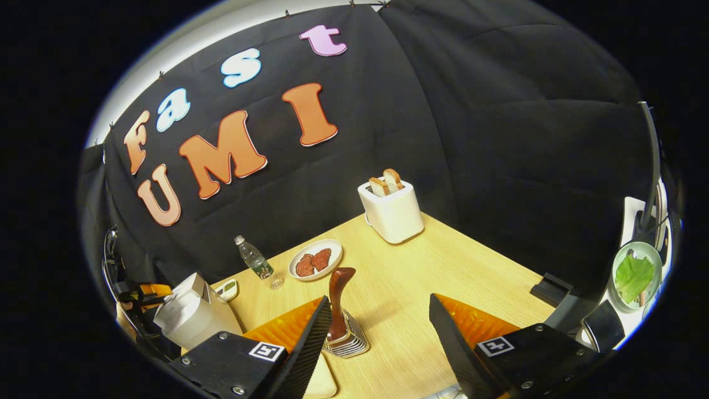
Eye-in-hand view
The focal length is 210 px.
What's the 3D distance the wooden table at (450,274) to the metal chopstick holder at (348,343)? 26.1 centimeters
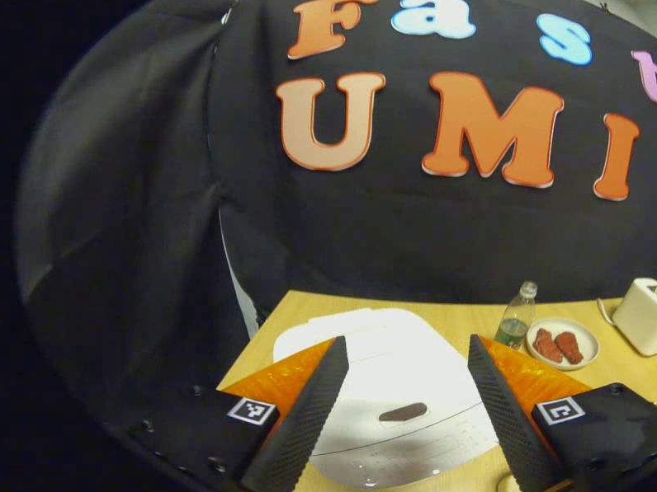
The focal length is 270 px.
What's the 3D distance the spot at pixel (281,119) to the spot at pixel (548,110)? 75.2 centimeters
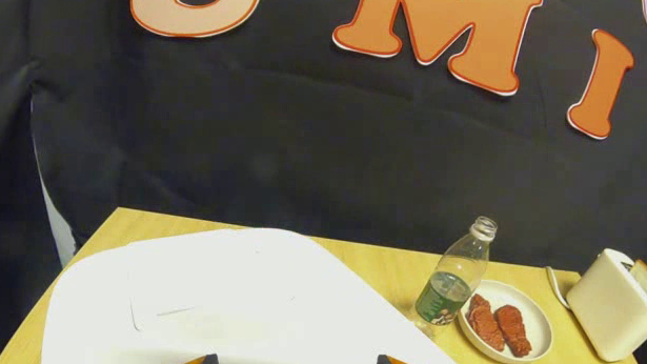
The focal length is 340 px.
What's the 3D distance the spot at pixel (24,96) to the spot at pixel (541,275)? 130.1 centimeters
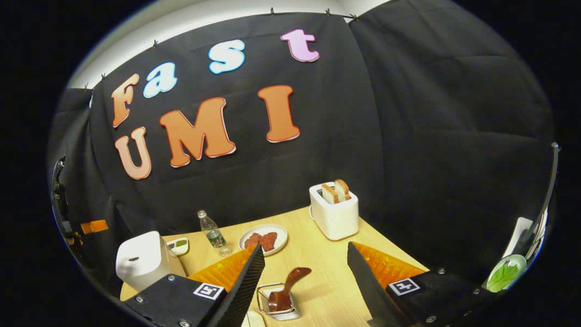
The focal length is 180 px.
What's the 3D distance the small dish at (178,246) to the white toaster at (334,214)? 75.6 centimeters
